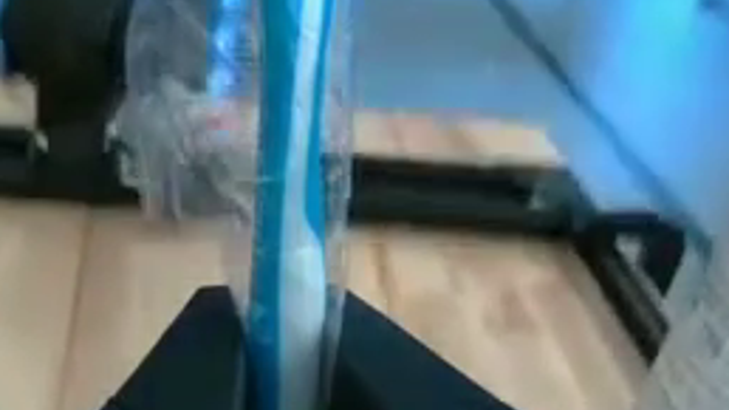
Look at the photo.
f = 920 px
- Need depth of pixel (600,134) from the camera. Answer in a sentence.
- The scene depth at pixel (600,134) is 2.864 metres.
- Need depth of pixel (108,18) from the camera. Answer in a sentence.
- The scene depth at pixel (108,18) is 0.533 metres.
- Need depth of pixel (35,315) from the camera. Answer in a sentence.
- The scene depth at pixel (35,315) is 0.512 metres.
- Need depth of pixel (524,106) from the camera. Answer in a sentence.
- The scene depth at pixel (524,106) is 2.935 metres.
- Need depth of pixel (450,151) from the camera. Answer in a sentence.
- The scene depth at pixel (450,151) is 0.786 metres.
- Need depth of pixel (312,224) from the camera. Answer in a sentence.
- The scene depth at pixel (312,224) is 0.092 metres.
